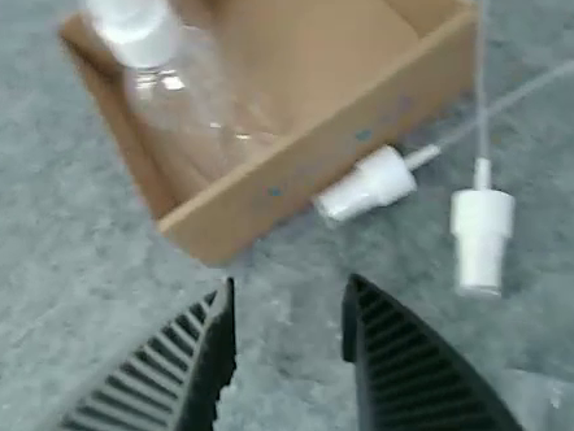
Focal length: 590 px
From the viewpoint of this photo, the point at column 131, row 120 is 33.1 cm away.
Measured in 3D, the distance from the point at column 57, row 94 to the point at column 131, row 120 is 8.0 cm.
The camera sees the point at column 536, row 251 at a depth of 23.7 cm.
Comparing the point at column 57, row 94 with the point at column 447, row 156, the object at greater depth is the point at column 57, row 94.
